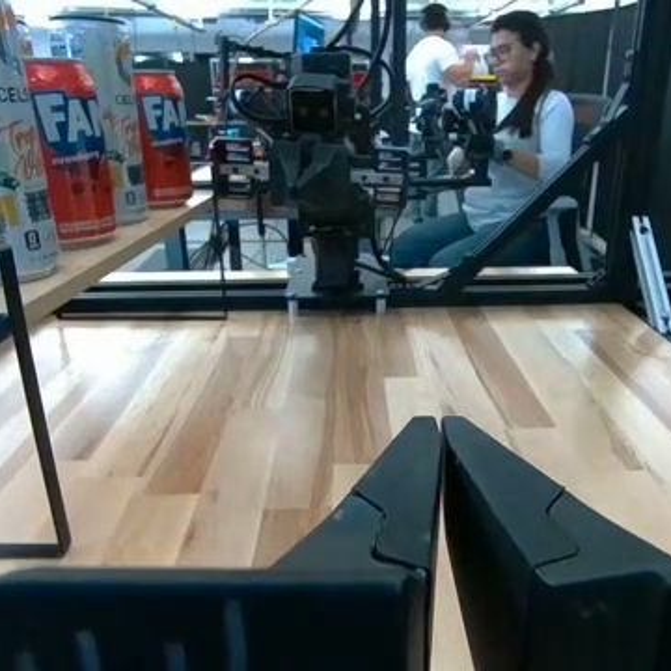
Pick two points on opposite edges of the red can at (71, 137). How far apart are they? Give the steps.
Actual size: about 12.0 cm
Opposite edges: (57, 57), (91, 242)
Size in pixels = sqrt((91 - 57)^2 + (242 - 57)^2) = 188 px
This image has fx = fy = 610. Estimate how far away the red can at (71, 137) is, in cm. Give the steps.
Distance = focal length * actual size / size in pixels = 610 * 12.0 / 188 = 38.9 cm
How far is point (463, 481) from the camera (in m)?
0.085
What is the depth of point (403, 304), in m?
0.770
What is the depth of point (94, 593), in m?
0.034
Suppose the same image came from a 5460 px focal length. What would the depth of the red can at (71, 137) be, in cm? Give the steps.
Distance = focal length * actual size / size in pixels = 5460 * 12.0 / 188 = 348.5 cm
